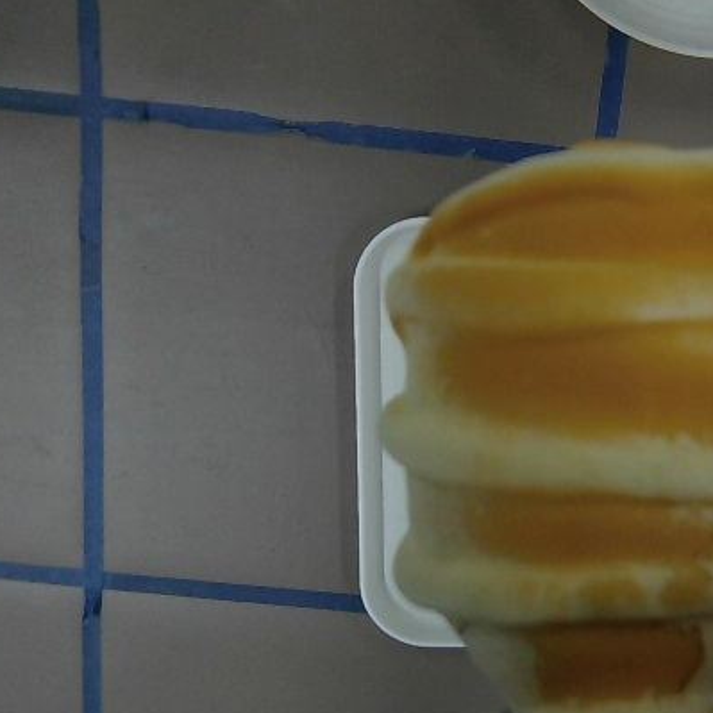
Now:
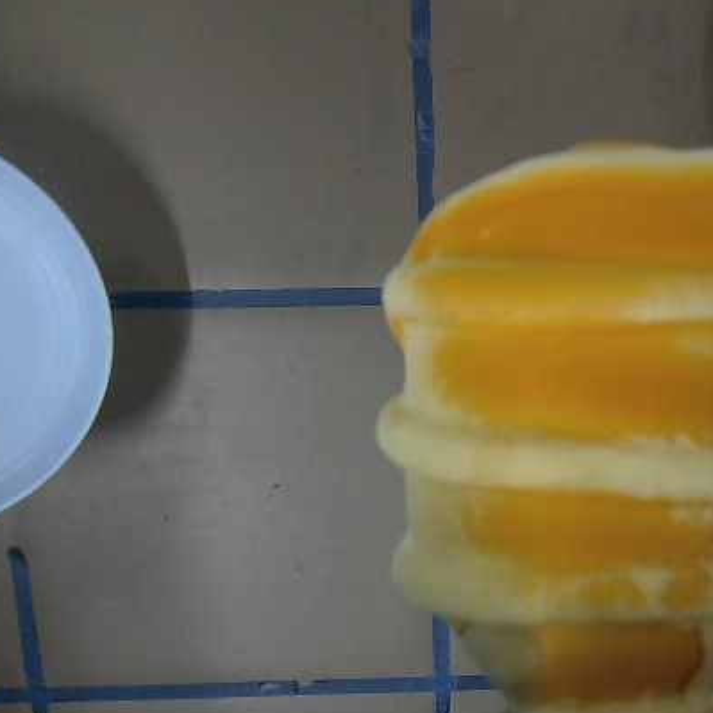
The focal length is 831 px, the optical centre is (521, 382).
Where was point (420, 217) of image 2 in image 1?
[84, 5]
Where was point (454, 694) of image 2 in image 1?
[107, 593]
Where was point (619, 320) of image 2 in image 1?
moved
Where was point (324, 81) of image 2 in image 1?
out of view
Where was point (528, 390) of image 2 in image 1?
moved
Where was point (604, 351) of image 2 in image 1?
moved
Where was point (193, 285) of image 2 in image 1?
out of view
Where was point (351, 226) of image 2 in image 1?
[0, 7]
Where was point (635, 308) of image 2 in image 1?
moved
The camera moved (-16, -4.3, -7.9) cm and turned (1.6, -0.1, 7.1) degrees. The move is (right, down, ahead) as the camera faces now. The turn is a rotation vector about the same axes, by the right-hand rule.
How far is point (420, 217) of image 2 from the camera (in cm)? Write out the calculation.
Same point in image 1: (84, 5)
Lens distortion: small
With the camera's turn undone = (84, 5) rotated by (-1.6, 0.1, -7.1) degrees = (49, 89)
Parallax in x = 49 - 420 = -371 px
Pixels from centre = 49 - 521 = -472 px
Depth = (focal length * move right - pixels from centre * move ahead) / parallax = (831 * (-16) - (-472) * (-7.9)) / (-371) = (-13296 - 3728.8) / (-371) = -17024.8 / (-371) = 45.9 cm
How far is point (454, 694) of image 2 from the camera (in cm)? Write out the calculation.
Same point in image 1: (107, 593)
Lens distortion: small
With the camera's turn undone = (107, 593) rotated by (-1.6, 0.1, -7.1) degrees = (136, 668)
Parallax in x = 136 - 454 = -318 px
Pixels from centre = 136 - 521 = -385 px
Depth = (focal length * move right - pixels from centre * move ahead) / parallax = (831 * (-16) - (-385) * (-7.9)) / (-318) = (-13296 - 3041.5) / (-318) = -16337.5 / (-318) = 51.4 cm
